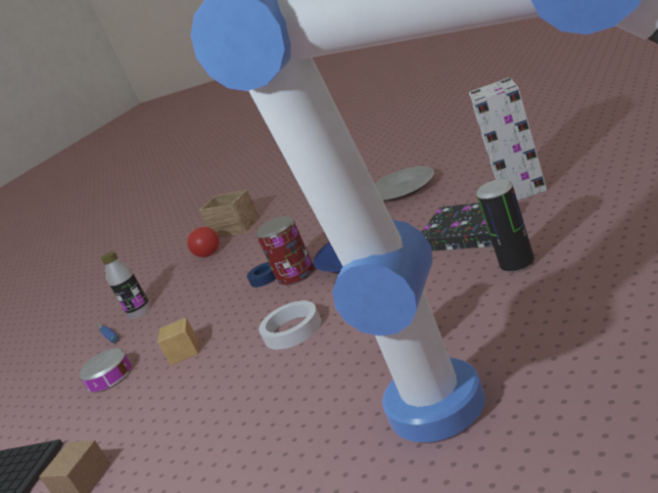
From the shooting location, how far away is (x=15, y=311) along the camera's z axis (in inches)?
70.28

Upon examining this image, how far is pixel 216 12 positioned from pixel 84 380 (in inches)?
31.25

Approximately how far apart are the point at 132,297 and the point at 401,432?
0.79m

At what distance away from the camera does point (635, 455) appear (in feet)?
2.27

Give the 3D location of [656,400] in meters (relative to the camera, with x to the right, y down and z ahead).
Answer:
(0.340, 0.160, 0.744)

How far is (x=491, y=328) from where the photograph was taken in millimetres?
967

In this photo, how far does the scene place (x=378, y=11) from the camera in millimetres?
612

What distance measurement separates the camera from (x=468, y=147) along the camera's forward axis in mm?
1607

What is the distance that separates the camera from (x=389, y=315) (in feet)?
2.47

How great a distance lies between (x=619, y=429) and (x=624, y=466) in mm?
49

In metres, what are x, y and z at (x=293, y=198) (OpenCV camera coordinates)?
(-0.087, -0.118, 1.752)

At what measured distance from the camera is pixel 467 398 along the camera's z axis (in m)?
0.81

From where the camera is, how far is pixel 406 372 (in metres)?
0.80

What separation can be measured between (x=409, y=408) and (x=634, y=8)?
1.588 ft

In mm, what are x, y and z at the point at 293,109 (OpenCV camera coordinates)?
(-34, -130, 683)

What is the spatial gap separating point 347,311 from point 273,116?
0.720ft

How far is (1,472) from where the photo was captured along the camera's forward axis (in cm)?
108.3
